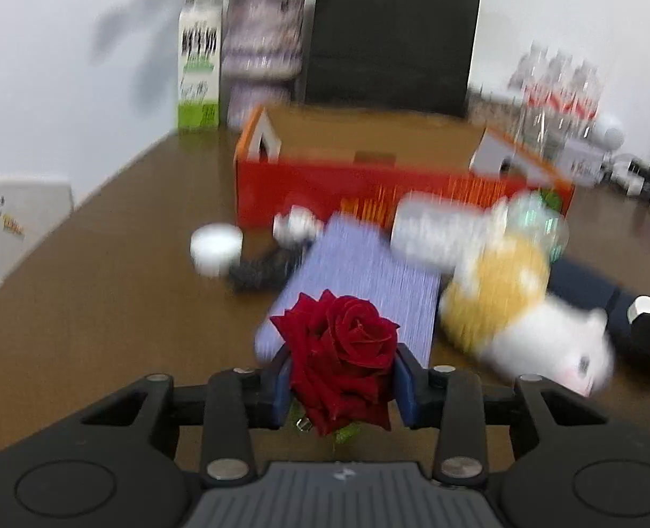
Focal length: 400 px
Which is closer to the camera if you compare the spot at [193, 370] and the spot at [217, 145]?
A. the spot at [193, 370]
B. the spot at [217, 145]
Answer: A
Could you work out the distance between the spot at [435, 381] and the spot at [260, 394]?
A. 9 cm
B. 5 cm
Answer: B
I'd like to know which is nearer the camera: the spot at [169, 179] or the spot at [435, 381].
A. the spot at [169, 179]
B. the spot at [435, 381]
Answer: B
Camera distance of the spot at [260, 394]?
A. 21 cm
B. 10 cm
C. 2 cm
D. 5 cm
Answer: B
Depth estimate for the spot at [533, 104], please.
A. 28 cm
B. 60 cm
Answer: B
